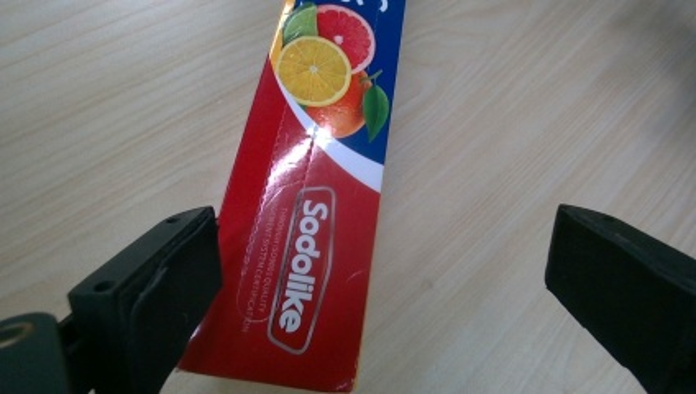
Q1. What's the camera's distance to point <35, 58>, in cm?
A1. 16.8

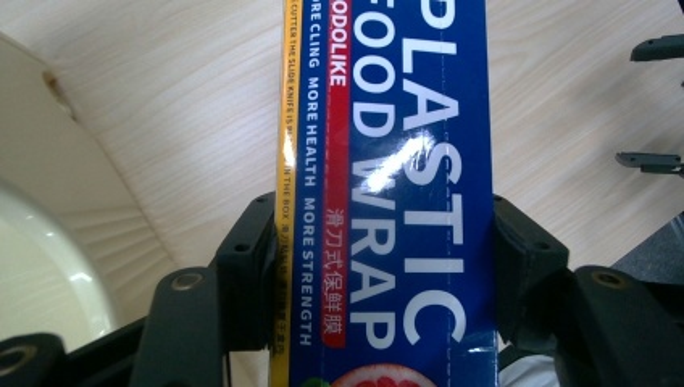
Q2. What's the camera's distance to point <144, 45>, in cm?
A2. 27.1

